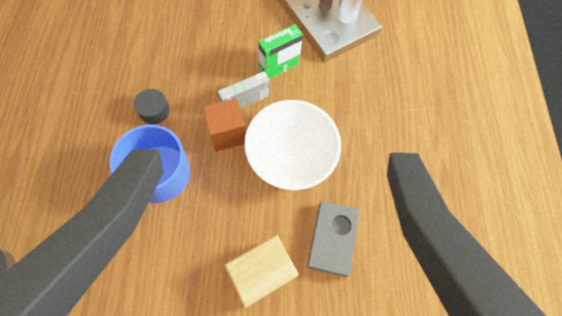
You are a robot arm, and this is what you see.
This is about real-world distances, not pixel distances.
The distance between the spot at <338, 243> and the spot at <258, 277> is 0.083 metres.
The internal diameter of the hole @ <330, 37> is 0.022 metres.
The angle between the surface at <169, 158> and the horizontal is 0 degrees.
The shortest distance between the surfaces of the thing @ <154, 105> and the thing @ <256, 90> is 0.056 metres.
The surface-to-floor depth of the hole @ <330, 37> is 0.005 metres.
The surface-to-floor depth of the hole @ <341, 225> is 0.009 metres.
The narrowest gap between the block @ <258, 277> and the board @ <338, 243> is 0.013 metres.
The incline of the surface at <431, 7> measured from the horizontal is 0 degrees.
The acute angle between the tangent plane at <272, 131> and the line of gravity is 38 degrees.
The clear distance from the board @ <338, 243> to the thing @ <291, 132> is 0.020 metres.
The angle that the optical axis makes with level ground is 70 degrees.
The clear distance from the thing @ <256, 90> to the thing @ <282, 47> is 0.009 metres.
